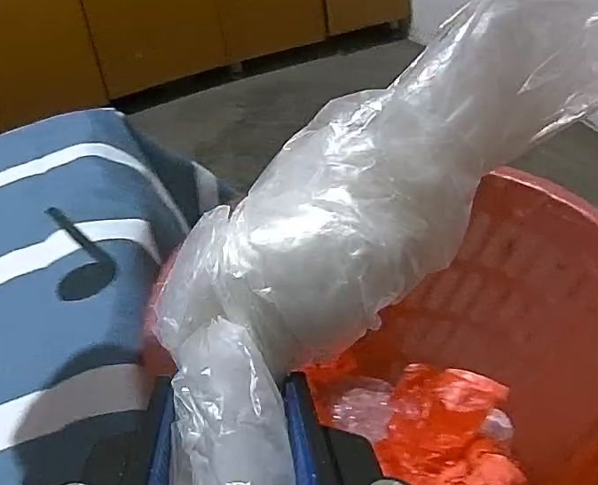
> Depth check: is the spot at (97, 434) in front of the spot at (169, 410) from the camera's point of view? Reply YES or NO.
NO
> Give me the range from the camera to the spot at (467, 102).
approximately 10.2 centimeters
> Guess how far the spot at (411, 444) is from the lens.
approximately 28.2 centimeters
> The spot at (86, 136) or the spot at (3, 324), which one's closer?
the spot at (3, 324)
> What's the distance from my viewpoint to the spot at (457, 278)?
approximately 39.2 centimeters
